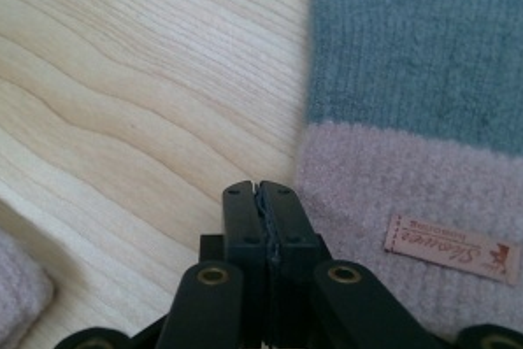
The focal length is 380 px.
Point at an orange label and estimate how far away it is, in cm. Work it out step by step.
Location: (448, 246)
Opposite edges: (449, 266), (459, 230)
Apparent span = sqrt((459 - 449)^2 + (266 - 230)^2) = 37 px
Real span ≈ 1.1 cm
Depth = focal length * real span / apparent span = 380 * 1.1 / 37 = 11.3 cm
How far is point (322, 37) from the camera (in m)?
0.128
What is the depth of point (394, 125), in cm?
12.1
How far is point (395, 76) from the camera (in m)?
0.123
